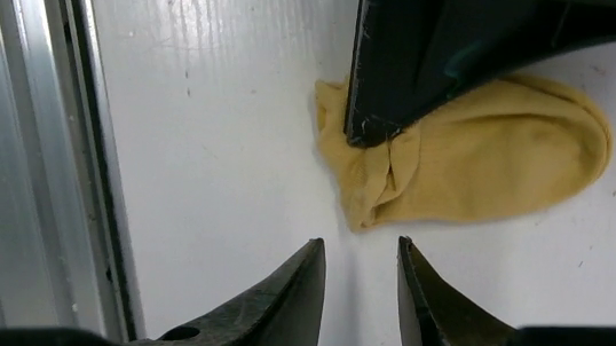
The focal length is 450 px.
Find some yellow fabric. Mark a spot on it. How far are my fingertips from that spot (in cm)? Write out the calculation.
Where the fingertips would meet: at (359, 250), depth ≈ 14.9 cm
Yellow fabric: at (512, 148), depth ≈ 20.4 cm
Ahead = object depth - fingertip depth = 20.4 - 14.9 = 5.5 cm
Right of the fingertips ≈ 6.7 cm
Down from the fingertips ≈ -3.9 cm
Straight-line distance = sqrt(ahead^2 + right^2 + down^2) = sqrt(5.5^2 + 6.7^2 + (-3.9)^2) = 9.5 cm
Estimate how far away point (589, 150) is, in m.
0.20
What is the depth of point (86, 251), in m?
0.20
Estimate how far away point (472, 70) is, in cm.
16.1
